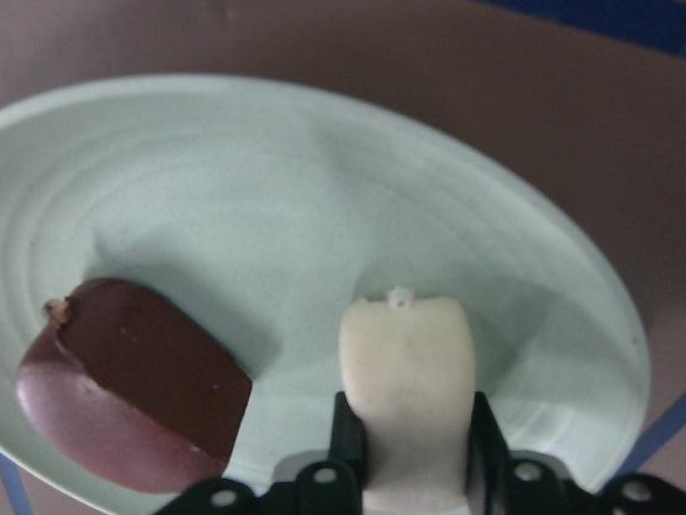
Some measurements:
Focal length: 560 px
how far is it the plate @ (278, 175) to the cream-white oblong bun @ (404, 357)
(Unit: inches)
2.2 inches

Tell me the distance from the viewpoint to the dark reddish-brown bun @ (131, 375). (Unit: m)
0.142 meters

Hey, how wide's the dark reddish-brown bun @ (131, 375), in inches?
2.3 inches

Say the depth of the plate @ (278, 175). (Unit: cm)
13.3 centimeters

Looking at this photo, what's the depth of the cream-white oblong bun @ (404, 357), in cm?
14.0 centimeters

